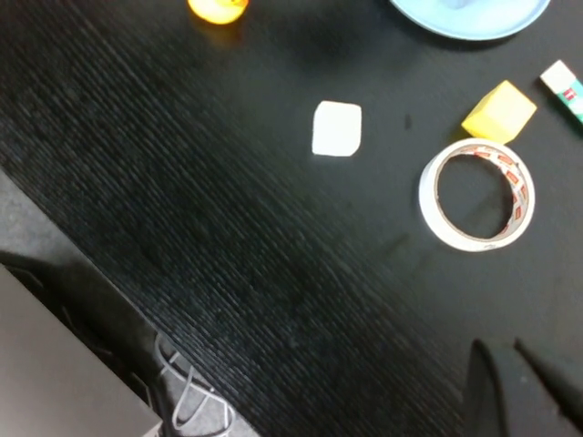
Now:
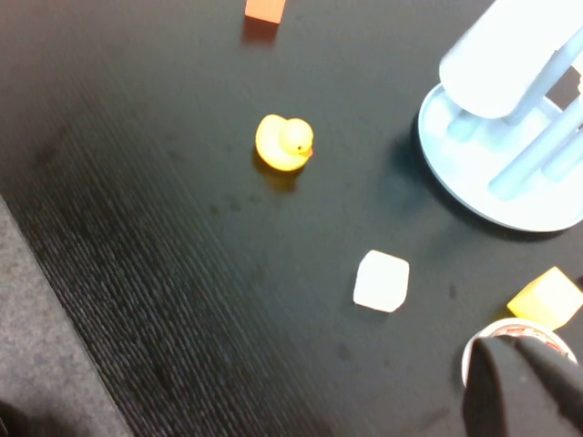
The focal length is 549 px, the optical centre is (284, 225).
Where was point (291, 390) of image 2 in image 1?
[266, 245]
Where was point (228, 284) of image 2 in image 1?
[191, 160]
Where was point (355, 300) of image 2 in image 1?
[315, 152]
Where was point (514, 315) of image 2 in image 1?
[468, 134]
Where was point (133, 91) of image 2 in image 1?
out of view
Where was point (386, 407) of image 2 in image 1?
[353, 242]
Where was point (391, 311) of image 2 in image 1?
[350, 155]
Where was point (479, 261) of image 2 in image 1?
[434, 84]
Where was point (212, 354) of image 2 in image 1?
[190, 228]
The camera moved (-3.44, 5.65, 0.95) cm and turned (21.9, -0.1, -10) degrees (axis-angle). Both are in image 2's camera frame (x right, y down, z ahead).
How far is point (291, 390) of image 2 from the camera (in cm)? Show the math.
In image 1: (266, 245)
Lens distortion: small
Without the rotation = (266, 245) rotated by (-21.9, 0.1, 10) degrees = (242, 464)
Parallax in y = 464 - 390 = 74 px
Pixels from centre = 464 - 225 = 239 px
Depth = (focal length * move down - pixels from centre * move ahead) / parallax = (549 * 5.65 - 239 * 0.95) / 74 = (3101.85 - 227.05) / 74 = 2874.8 / 74 = 38.8 cm
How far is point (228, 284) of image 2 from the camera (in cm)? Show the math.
In image 1: (191, 160)
Lens distortion: small
Without the rotation = (191, 160) rotated by (-21.9, 0.1, 10) degrees = (184, 357)
Parallax in y = 357 - 284 = 73 px
Pixels from centre = 357 - 225 = 132 px
Depth = (focal length * move down - pixels from centre * move ahead) / parallax = (549 * 5.65 - 132 * 0.95) / 73 = (3101.85 - 125.4) / 73 = 2976.45 / 73 = 40.8 cm
